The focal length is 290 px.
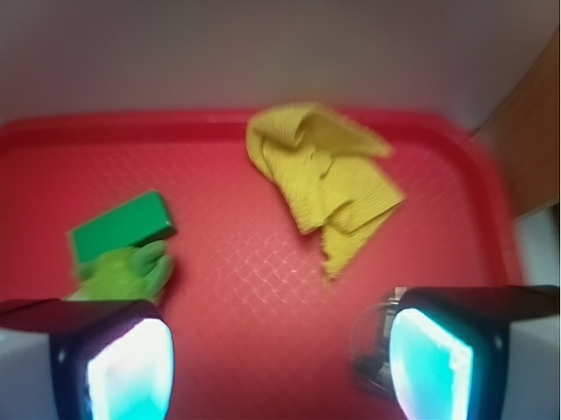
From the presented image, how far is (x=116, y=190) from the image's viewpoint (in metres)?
0.205

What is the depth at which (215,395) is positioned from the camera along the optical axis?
0.159 metres

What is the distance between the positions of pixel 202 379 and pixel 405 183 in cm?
18.2

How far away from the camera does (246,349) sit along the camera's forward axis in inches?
6.59

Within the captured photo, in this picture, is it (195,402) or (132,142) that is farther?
(132,142)

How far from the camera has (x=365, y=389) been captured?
0.158m

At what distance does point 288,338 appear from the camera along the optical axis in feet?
0.555

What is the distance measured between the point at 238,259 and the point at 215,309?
0.034m

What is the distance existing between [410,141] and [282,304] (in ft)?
0.486

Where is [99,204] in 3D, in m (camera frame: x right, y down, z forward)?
(-0.119, -0.007, 0.201)

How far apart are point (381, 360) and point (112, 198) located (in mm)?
204

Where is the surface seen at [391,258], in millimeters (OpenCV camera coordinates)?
(80, 28, 183)

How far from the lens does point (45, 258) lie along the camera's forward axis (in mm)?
189

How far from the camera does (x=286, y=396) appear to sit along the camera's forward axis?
0.520 feet

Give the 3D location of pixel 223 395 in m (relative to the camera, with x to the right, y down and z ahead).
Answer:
(-0.024, 0.103, 0.160)

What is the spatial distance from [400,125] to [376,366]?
16.0cm

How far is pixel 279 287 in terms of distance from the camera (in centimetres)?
17.9

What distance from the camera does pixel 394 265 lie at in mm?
181

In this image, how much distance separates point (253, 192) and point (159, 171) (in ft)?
0.235
